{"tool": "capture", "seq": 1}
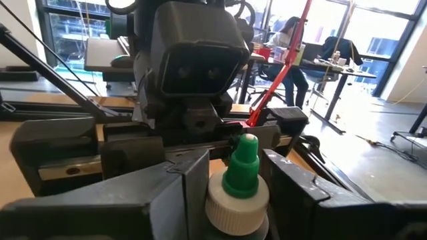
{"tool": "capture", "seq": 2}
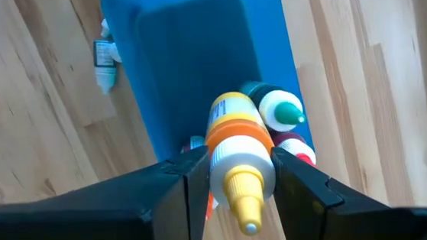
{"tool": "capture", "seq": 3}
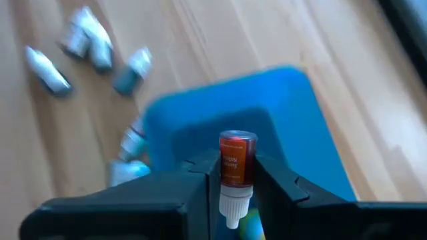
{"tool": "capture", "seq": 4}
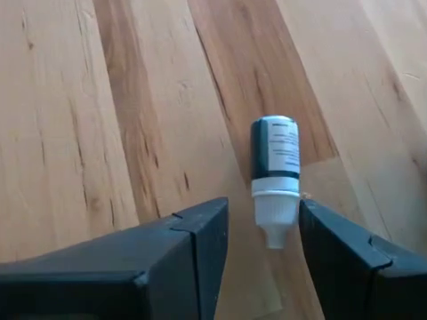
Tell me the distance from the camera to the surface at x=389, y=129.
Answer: Approximately 0.12 m.
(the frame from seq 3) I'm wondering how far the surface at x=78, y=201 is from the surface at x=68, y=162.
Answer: Approximately 0.19 m.
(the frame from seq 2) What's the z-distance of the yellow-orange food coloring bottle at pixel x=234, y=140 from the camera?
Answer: Approximately 0.10 m.
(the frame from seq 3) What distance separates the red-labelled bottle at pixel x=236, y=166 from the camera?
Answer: Approximately 0.09 m.
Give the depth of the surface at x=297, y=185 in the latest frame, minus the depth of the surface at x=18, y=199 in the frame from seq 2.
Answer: -0.14 m.
